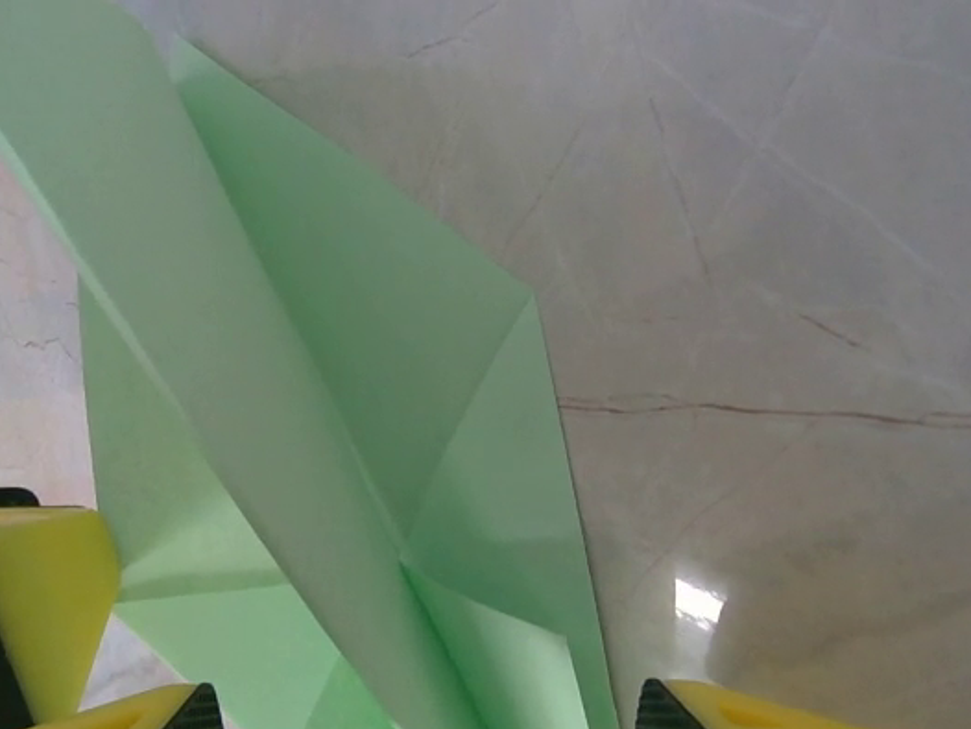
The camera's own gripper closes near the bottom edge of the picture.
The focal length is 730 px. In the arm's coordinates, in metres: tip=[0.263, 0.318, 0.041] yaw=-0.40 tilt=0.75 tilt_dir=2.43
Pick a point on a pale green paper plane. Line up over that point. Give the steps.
Pale green paper plane: pixel (333, 462)
Spot straight below the gripper: (552, 631)
Offset right in the image ≈ -0.043 m
Offset up in the image ≈ 0.022 m
Image right, in the arm's axes = (cos(yaw), sin(yaw)) = (cos(-0.40), sin(-0.40)) = (0.921, -0.389)
Image up, in the arm's axes = (-sin(yaw), cos(yaw)) = (0.389, 0.921)
Move = offset right × image right + offset up × image up = -0.043 × (0.921, -0.389) + 0.022 × (0.389, 0.921) = (-0.031, 0.037) m
New position = tip + move = (0.263, 0.318) + (-0.031, 0.037) = (0.232, 0.355) m
Distance to move = √((-0.031)² + 0.037²) = 0.048 m
Lined up already (within 0.02 m)? 0.048 ≥ 0.02, so no
